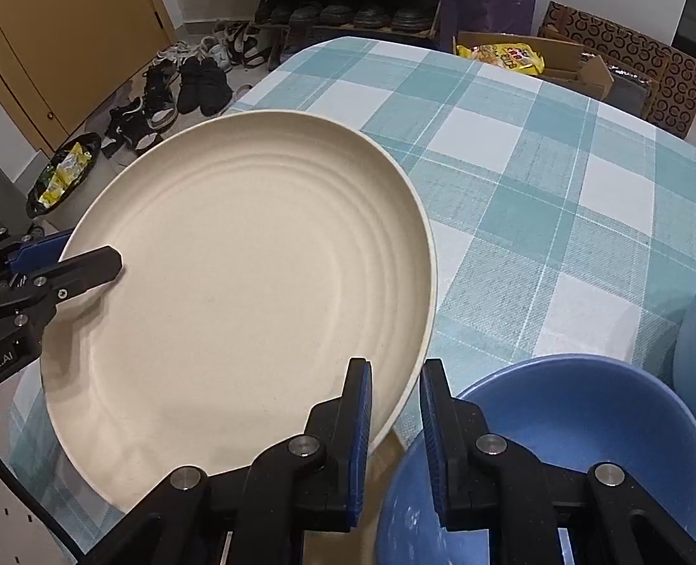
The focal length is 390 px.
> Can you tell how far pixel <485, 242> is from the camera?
11 inches.
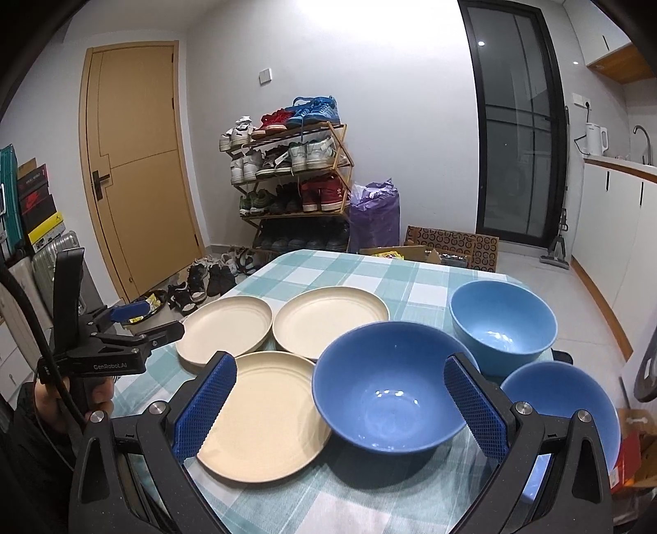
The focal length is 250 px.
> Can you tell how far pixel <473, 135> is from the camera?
36 inches.
